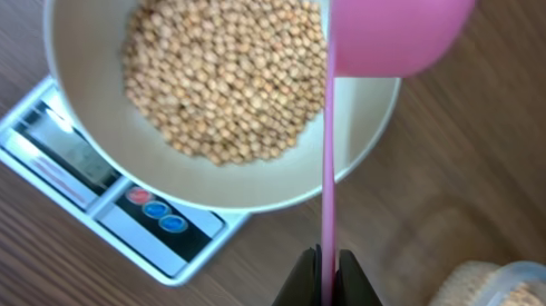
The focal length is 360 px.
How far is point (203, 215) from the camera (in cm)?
24.8
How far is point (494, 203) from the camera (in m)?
0.343
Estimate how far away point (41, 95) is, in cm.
22.2
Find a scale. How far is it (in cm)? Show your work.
Location: (167, 235)
Opposite edges: (8, 112), (213, 254)
Size in pixels = sqrt((213 - 8)^2 + (254 - 112)^2) = 249 px
Real size: about 15.6 cm
Distance from the camera = focal length * real size / size in pixels = 360 * 15.6 / 249 = 22.6 cm
